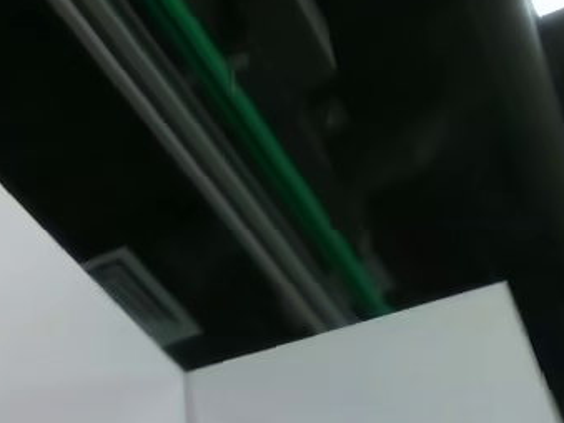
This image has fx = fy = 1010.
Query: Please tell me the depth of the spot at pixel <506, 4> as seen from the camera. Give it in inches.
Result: 108.6
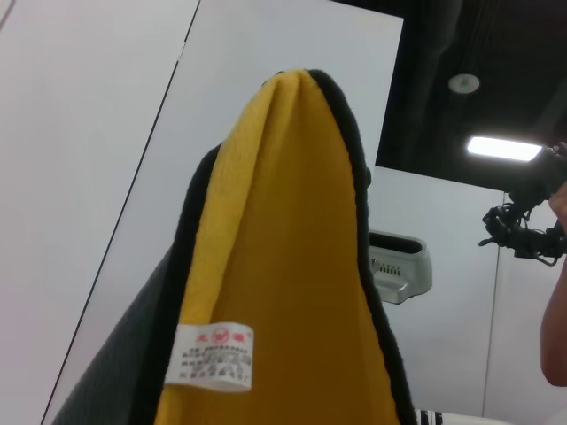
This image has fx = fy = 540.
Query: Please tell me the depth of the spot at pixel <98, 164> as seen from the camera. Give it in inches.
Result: 31.0
